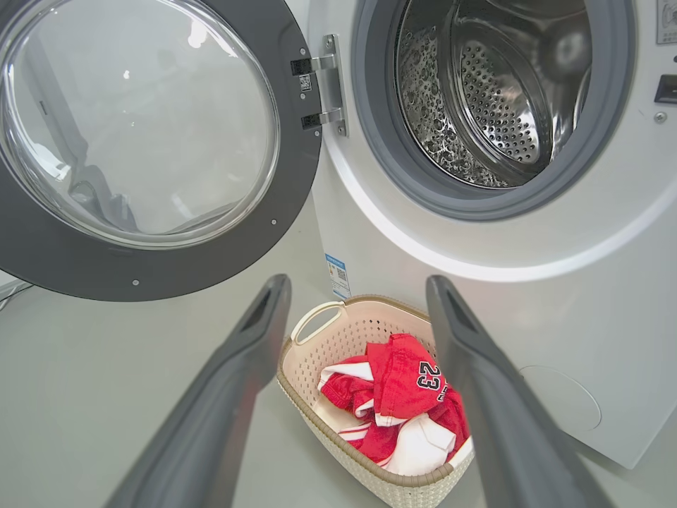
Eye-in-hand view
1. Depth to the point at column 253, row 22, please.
The point at column 253, row 22 sits about 43.6cm away.
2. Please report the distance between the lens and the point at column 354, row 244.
It's roughly 63.9cm from the lens.
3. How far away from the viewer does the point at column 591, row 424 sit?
About 43.1cm from the camera.
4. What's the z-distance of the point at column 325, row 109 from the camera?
Approximately 53.5cm.
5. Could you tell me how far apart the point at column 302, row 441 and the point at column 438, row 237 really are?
About 39.2cm, straight-line.
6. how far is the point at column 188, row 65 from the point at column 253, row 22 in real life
The distance is about 11.1cm.
